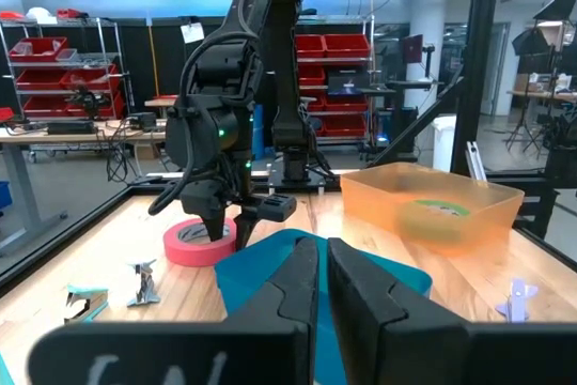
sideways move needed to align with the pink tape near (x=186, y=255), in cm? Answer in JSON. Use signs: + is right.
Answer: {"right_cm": -15.5}
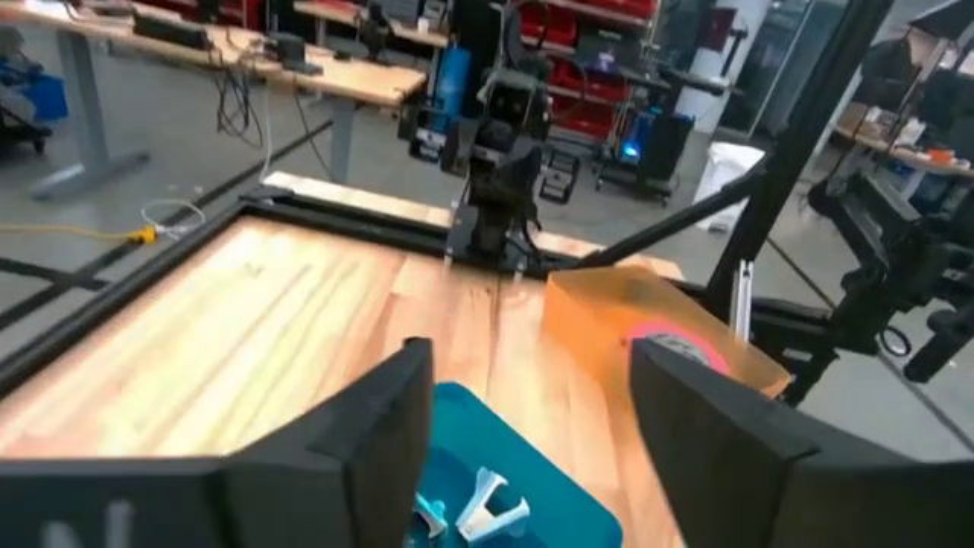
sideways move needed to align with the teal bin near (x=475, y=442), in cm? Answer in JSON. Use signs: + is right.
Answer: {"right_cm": -2.4}
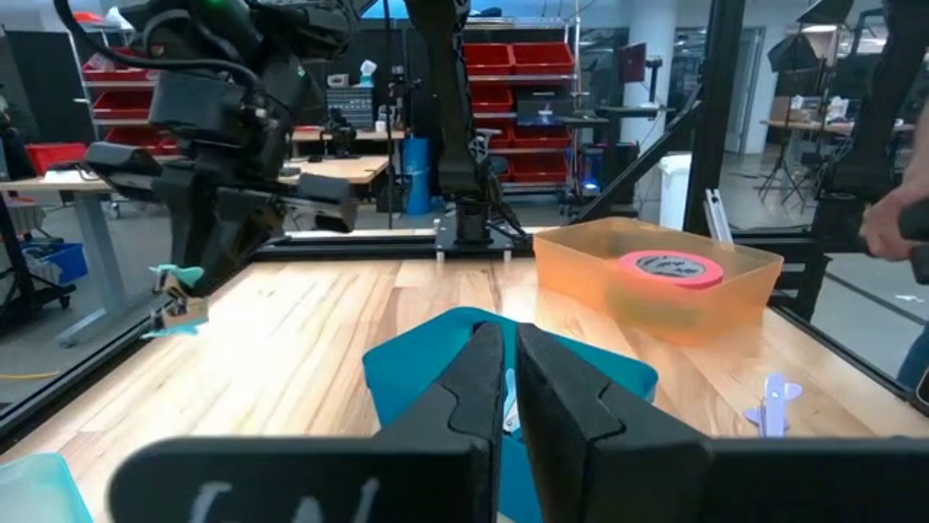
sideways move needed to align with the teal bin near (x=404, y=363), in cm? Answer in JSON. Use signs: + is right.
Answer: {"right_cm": -6.2}
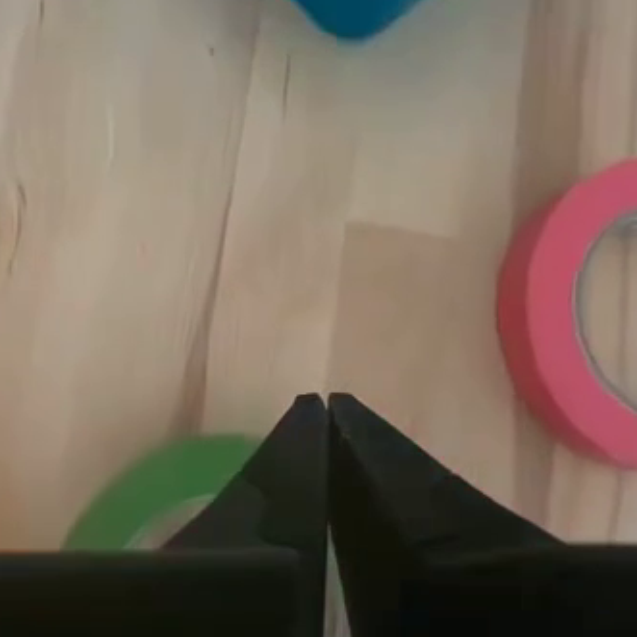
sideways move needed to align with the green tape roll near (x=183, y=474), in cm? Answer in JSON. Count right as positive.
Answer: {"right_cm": -4.1}
